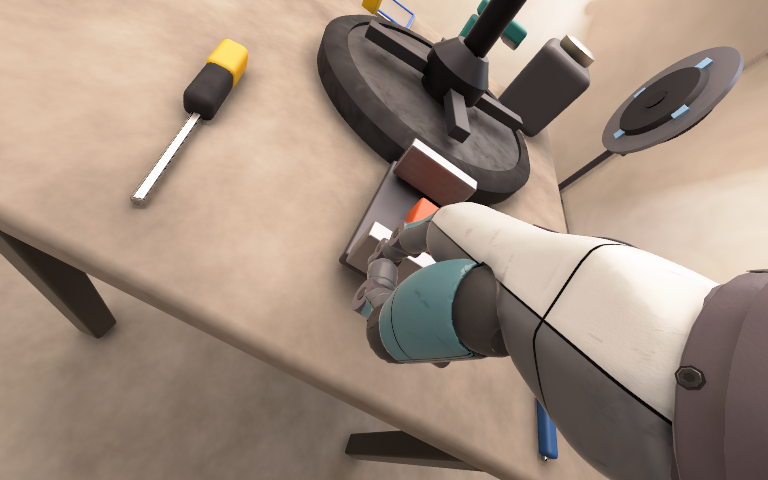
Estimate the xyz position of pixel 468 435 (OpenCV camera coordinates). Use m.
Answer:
(0.097, 0.224, 0.333)

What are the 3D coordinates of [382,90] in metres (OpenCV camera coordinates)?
(-0.003, -0.283, 0.550)

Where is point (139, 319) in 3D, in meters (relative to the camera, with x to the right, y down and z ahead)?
(-0.743, 0.242, 0.882)

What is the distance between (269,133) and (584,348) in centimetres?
46.0

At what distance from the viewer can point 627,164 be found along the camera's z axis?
2543 millimetres

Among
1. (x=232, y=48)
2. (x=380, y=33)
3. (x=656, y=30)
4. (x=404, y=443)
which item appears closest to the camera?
(x=232, y=48)

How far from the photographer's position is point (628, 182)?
242.7 cm

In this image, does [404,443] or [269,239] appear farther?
[404,443]

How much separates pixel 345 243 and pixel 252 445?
2.730 ft

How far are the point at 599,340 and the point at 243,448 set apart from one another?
1.078 metres

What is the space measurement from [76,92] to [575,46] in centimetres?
113.8

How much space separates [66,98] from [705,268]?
254.0 centimetres

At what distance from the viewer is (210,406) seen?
0.857m

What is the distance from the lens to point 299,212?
15.00 inches

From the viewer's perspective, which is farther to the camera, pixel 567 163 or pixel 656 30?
pixel 567 163

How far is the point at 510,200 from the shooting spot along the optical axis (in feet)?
2.259

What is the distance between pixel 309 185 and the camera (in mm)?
413

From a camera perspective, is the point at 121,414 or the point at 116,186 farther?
the point at 121,414

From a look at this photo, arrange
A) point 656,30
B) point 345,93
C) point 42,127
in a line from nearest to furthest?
point 42,127 → point 345,93 → point 656,30

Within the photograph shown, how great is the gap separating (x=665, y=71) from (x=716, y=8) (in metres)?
0.876

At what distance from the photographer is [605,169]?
2745mm

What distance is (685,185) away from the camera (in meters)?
1.990

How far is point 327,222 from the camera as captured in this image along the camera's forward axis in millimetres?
395
